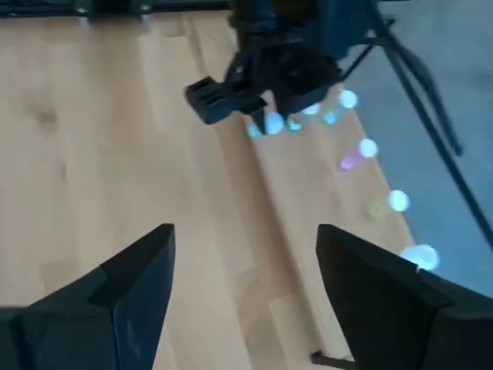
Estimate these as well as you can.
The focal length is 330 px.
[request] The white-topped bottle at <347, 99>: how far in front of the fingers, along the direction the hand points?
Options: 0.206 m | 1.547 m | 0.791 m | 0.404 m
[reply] 0.404 m
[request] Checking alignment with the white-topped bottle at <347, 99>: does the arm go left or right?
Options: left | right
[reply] right
